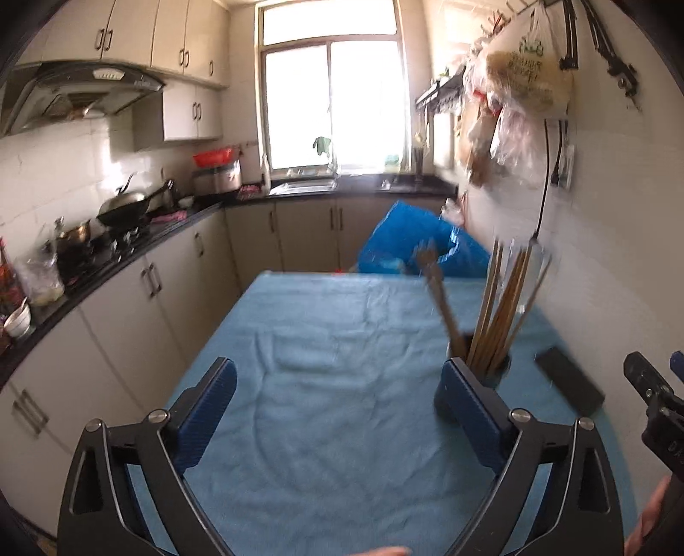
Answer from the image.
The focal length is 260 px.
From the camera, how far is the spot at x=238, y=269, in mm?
Depth: 1732 mm.
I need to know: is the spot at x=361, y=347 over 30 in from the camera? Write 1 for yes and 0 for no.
0
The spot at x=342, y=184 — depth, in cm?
The depth is 156.9 cm.
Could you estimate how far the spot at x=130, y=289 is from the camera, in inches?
The camera is 31.2 in from the spot at x=130, y=289.
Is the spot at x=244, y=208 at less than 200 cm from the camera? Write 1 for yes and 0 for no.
1
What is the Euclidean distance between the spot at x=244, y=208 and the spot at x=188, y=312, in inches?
Just about 28.3 in.
